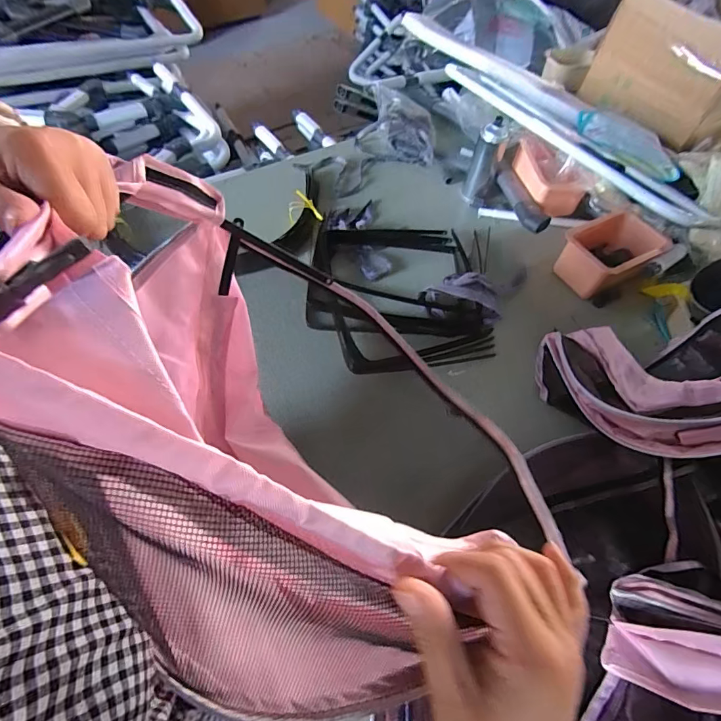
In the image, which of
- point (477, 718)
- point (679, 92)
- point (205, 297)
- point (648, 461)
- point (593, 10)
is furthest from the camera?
point (593, 10)

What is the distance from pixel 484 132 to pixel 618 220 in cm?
32.3

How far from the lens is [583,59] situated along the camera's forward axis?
1.20 meters

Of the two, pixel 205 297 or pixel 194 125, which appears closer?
pixel 205 297

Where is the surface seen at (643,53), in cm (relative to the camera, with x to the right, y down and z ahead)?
(64.7, -70.1, 97.0)

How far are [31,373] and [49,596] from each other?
0.448 ft

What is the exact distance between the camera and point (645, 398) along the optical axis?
1.860ft

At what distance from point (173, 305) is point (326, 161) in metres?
0.70

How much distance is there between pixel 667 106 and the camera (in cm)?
97.6

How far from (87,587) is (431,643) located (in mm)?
184

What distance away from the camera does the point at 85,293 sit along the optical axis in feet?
0.54

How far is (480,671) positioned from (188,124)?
1.68m

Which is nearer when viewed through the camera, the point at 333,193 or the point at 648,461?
the point at 648,461

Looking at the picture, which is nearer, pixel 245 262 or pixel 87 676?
pixel 87 676

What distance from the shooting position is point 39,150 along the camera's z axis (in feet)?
0.77

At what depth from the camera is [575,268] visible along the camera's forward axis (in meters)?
0.82

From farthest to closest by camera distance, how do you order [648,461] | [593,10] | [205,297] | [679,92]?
[593,10] → [679,92] → [648,461] → [205,297]

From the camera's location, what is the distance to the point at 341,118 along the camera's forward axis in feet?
7.56

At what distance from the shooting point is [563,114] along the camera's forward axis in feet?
3.11

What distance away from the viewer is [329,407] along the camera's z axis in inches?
28.30

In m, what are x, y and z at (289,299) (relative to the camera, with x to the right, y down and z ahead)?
(-0.132, -0.114, 0.795)

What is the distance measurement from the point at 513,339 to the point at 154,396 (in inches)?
28.05

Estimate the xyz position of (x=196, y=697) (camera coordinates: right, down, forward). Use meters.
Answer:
(-0.102, 0.210, 0.266)
